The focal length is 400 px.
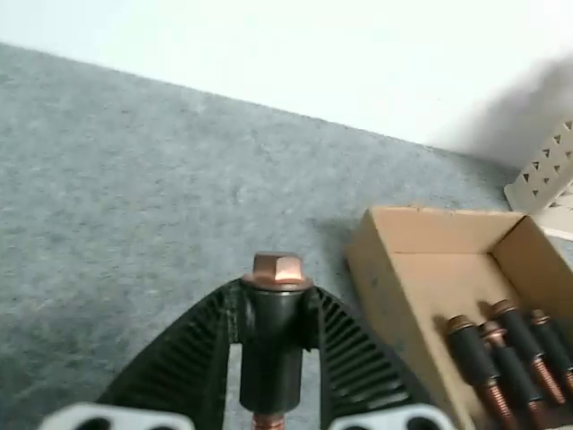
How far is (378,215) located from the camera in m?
0.286

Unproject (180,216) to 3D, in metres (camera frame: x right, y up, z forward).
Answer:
(-0.089, -0.001, 0.308)

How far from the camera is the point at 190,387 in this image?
0.274 ft

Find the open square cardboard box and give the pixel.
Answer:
(404, 269)

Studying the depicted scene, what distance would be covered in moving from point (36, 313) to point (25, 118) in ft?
0.662

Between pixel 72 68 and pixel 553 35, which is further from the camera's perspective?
pixel 72 68

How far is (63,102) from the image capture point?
1.231 feet

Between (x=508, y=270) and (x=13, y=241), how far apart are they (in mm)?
368

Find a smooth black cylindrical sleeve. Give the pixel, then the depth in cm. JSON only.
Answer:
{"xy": [270, 355], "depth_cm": 11.6}

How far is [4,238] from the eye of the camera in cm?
25.5

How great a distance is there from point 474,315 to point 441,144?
226 millimetres

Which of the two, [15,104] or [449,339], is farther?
[15,104]

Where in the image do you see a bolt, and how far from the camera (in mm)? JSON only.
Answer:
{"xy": [278, 269], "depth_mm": 118}

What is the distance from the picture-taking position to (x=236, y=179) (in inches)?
14.09

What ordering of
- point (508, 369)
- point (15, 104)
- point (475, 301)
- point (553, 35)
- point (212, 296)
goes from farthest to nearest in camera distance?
point (553, 35) > point (15, 104) > point (475, 301) > point (508, 369) > point (212, 296)

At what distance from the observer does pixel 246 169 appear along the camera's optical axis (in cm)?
37.1

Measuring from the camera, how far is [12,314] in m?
0.221

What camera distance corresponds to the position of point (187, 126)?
396 millimetres

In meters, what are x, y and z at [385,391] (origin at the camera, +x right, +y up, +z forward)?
(0.018, -0.036, 0.084)

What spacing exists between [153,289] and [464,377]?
20.8 centimetres
